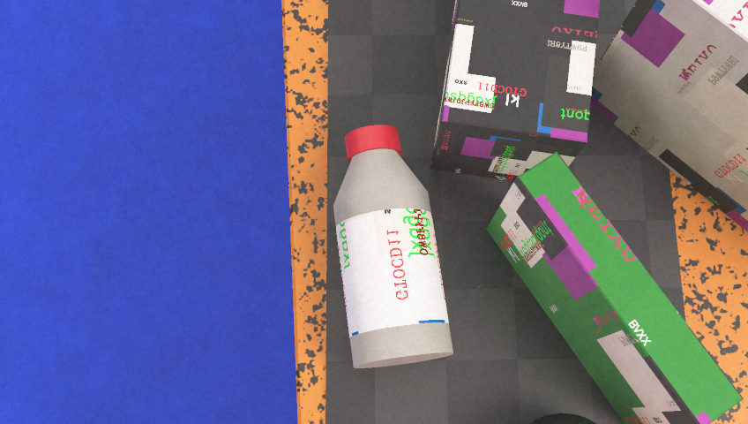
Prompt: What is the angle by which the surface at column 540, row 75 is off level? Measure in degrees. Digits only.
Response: 0

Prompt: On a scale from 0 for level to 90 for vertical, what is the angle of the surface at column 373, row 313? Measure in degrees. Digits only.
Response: 29

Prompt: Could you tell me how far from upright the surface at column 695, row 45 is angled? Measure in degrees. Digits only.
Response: 0

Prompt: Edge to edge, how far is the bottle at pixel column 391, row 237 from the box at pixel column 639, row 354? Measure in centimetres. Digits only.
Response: 3

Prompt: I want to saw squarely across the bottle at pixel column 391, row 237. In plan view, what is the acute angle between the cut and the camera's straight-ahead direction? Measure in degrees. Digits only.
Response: 82

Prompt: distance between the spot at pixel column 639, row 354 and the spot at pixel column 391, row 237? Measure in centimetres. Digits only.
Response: 13

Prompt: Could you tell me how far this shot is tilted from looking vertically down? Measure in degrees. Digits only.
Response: 15

